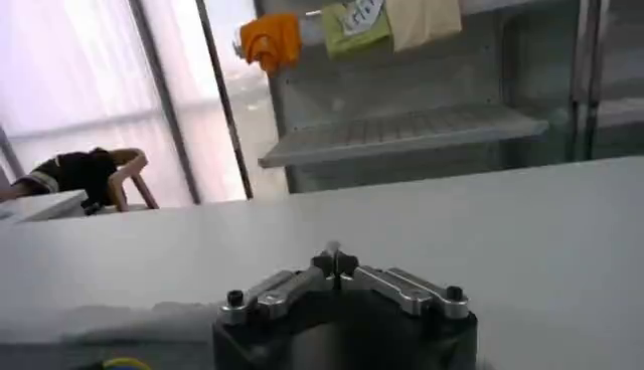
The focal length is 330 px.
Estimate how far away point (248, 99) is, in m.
1.403
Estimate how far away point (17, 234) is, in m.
0.639
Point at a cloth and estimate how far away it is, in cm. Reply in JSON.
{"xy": [272, 41], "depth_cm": 99.3}
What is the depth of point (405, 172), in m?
1.431
